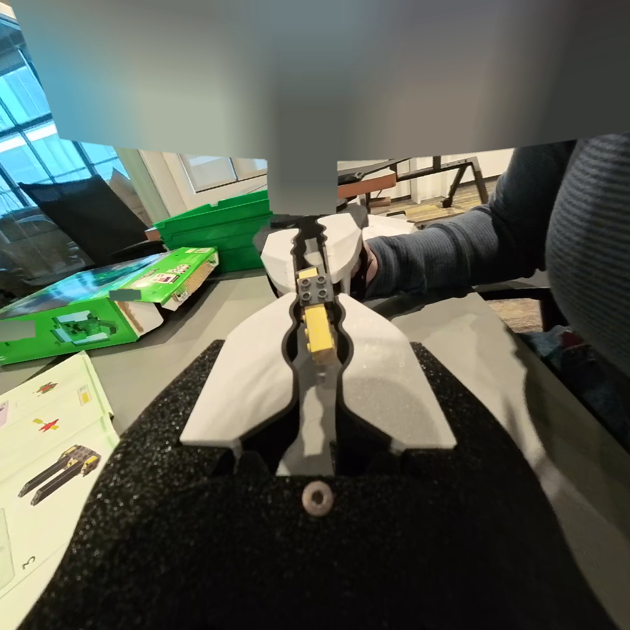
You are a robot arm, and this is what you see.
Q1. Tell me which of the yellow plate near 318,332 and point 409,294 is more distant from the lens.
A1. point 409,294

Q2. From this vantage point, how far off is point 599,434? I need it in cm. Digits only.
A2. 15.6

Q3. Quick one: depth of point 29,602? I need it in cm. Digits only.
A3. 14.7

